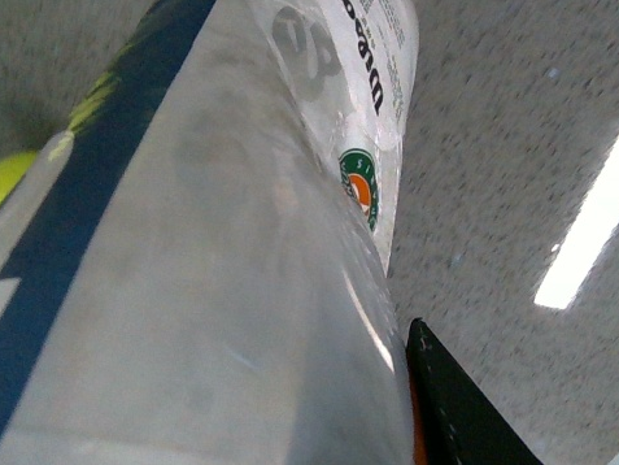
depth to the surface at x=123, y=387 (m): 0.054
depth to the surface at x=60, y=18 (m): 0.275
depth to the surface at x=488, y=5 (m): 0.224
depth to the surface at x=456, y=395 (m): 0.075
